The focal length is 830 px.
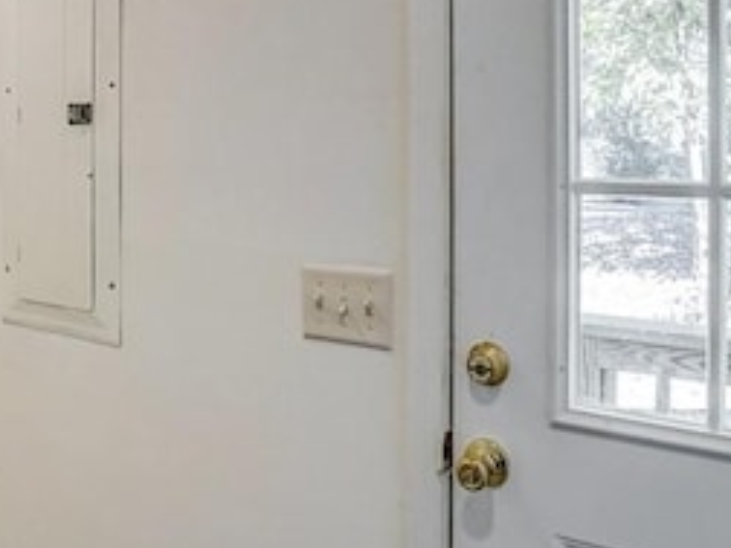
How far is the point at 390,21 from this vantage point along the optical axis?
1.26 metres

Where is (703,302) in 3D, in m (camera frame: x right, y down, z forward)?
(0.43, 0.03, 1.10)

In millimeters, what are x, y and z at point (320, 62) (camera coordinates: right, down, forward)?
(-77, -354, 1337)

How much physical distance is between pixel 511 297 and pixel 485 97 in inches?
11.4

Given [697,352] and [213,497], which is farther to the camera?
[213,497]

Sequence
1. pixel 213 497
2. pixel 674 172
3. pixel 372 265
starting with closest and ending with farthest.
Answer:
pixel 674 172
pixel 372 265
pixel 213 497

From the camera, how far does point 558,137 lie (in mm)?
1147

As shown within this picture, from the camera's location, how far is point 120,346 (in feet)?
5.48

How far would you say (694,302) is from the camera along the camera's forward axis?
1107 mm

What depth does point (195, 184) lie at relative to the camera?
152cm

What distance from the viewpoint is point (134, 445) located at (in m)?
1.68

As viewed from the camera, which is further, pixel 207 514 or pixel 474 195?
pixel 207 514

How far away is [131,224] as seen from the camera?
1.62 meters

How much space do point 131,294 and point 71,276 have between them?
182 millimetres

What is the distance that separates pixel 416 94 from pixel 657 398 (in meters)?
0.53

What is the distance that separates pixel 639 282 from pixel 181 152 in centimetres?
85

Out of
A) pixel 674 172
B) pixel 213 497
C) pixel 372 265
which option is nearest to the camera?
pixel 674 172

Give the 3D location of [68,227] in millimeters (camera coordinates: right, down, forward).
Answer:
(-635, -102, 1715)

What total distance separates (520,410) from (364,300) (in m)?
0.29

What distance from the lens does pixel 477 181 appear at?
1.21m

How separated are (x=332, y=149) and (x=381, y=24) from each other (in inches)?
8.5

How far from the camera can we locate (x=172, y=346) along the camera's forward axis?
1.59 metres
